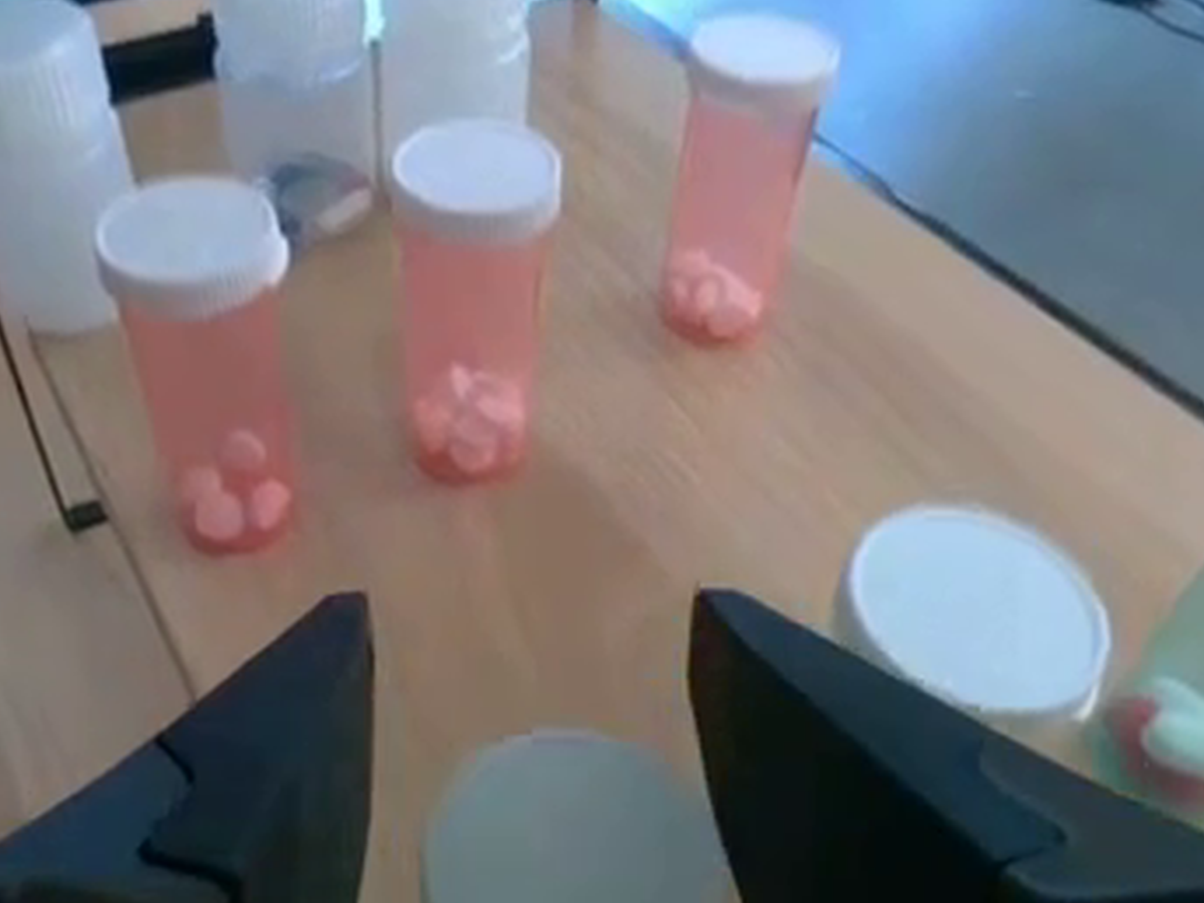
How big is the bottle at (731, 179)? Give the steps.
True span ~ 6.6 cm
Opposite edges: (691, 342), (773, 16)
Span in the image = sqrt((773 - 691)**2 + (342 - 16)**2) = 336 px
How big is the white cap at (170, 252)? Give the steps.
True span ~ 2.6 cm
Opposite edges: (101, 276), (274, 218)
Span in the image = sqrt((274 - 101)**2 + (276 - 218)**2) = 182 px
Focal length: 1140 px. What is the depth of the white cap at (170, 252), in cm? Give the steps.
Depth = focal length * true span / span in the image = 1140 * 2.6 / 182 = 16.3 cm
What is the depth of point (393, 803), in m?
0.17
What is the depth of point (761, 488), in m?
0.21
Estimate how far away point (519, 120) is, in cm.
26.6
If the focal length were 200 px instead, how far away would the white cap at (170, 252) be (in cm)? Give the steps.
Depth = focal length * true span / span in the image = 200 * 2.6 / 182 = 2.9 cm
